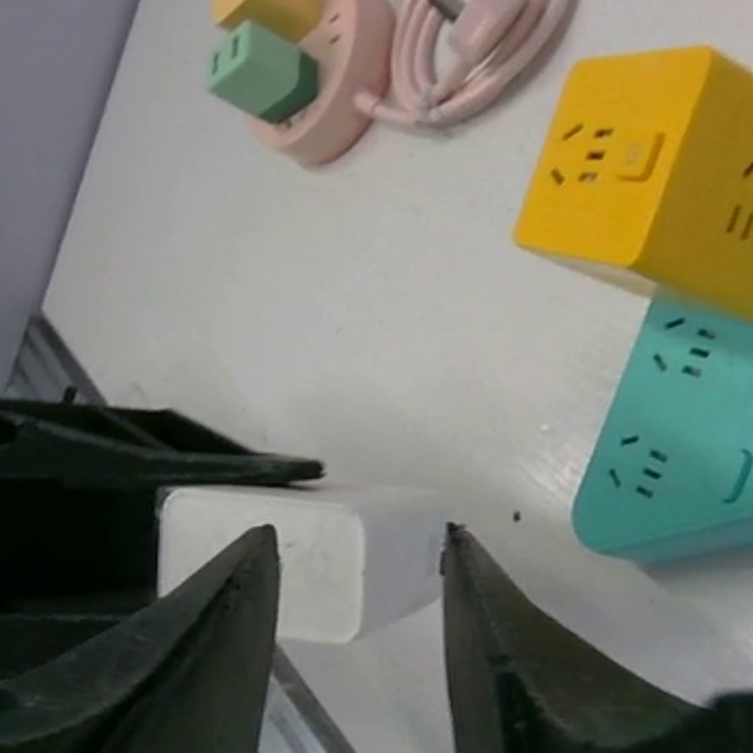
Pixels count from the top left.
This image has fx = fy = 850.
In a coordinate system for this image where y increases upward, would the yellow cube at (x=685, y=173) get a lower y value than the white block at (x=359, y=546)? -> No.
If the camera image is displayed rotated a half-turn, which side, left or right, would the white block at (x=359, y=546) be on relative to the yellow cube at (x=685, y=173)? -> Right.
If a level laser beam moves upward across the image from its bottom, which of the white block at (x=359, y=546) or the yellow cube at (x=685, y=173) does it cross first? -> The white block.
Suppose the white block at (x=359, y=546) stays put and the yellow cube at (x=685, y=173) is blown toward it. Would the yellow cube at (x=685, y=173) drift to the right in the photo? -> No.
